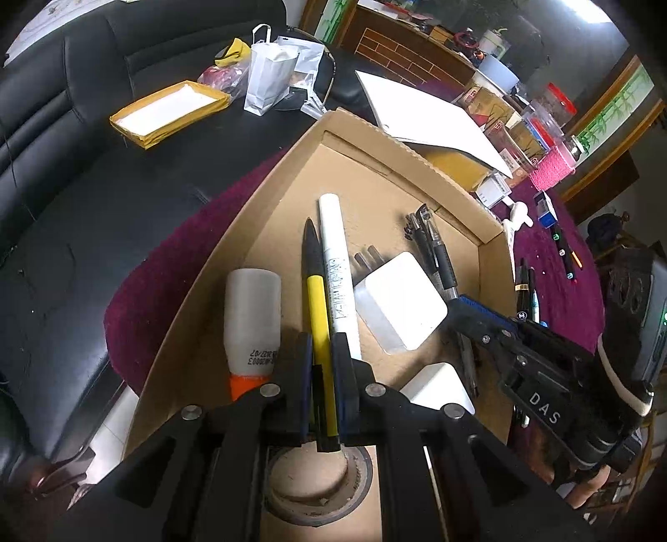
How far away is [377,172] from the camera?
0.216 m

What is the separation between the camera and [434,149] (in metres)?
0.232

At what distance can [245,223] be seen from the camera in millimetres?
126

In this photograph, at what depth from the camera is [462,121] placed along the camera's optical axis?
0.273 meters

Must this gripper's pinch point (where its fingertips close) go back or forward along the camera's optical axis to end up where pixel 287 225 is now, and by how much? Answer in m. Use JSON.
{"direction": "forward", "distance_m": 0.036}

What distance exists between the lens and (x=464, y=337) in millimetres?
168

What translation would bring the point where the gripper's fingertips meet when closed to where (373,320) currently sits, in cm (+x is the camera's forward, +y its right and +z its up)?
(1.4, 3.0, 0.8)

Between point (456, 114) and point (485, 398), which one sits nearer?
point (485, 398)

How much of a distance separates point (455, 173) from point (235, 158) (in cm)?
53.4

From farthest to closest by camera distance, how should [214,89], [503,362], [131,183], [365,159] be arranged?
1. [214,89]
2. [131,183]
3. [365,159]
4. [503,362]

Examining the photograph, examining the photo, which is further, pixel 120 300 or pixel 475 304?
pixel 475 304

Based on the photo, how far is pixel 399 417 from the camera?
0.064 m

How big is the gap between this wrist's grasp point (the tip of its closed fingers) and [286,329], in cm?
2.2

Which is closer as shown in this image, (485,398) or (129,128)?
(485,398)

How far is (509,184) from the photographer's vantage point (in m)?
0.301

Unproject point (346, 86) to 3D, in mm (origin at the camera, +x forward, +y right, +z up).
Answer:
(870, 107, 789)

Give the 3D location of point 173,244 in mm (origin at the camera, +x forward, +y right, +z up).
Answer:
(145, -95, 19)

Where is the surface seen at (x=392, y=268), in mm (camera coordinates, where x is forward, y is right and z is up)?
(148, 42, 3)

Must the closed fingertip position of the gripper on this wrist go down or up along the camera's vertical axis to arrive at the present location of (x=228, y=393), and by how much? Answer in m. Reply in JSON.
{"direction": "down", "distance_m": 0.027}

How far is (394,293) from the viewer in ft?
0.465

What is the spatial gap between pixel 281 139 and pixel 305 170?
571mm

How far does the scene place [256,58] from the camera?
0.534 m

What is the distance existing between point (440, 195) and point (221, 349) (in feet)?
0.702

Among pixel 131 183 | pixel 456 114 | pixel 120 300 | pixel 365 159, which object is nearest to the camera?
pixel 120 300

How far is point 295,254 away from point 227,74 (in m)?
0.843

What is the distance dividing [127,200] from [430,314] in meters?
0.624

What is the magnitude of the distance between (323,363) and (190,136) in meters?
0.704
